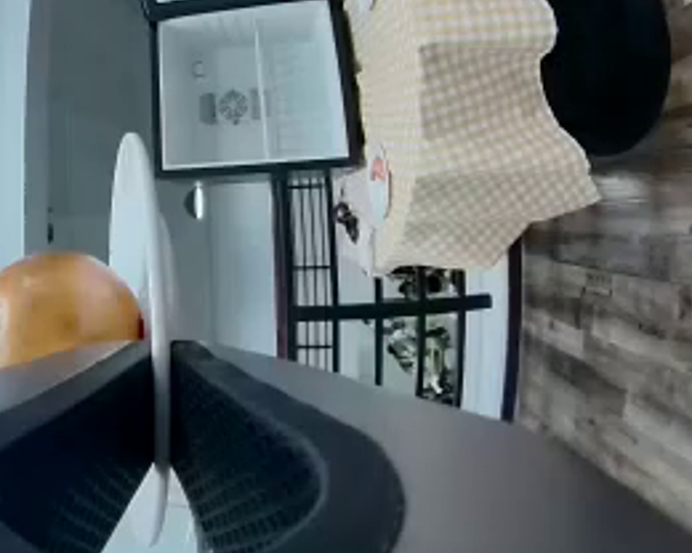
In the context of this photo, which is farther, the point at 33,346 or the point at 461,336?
the point at 461,336

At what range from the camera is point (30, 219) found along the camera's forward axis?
1527mm

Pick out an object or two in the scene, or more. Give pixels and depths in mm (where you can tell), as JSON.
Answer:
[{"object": "orange food", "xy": [51, 309], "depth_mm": 102}, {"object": "plate", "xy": [134, 237]}]

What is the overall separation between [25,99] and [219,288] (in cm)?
382.3

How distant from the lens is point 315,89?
3.514 ft

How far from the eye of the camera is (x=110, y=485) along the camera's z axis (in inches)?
3.52

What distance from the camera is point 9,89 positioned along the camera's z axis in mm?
1310

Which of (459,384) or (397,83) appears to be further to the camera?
(459,384)

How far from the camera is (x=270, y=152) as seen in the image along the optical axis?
902 millimetres

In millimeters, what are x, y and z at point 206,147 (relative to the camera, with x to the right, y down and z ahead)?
(-376, -355, 1050)

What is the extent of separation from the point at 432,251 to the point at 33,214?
179.3cm

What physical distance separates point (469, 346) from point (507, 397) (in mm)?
305

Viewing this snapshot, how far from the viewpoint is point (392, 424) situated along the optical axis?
88mm

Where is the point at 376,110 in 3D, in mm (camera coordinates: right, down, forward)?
(76, -323, 799)

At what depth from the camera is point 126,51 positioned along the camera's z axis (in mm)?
3765

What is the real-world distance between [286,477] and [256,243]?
16.539ft

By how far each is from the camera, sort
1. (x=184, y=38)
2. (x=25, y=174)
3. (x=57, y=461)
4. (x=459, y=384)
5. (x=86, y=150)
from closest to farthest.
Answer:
1. (x=57, y=461)
2. (x=184, y=38)
3. (x=25, y=174)
4. (x=459, y=384)
5. (x=86, y=150)

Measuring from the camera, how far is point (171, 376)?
10.5 cm
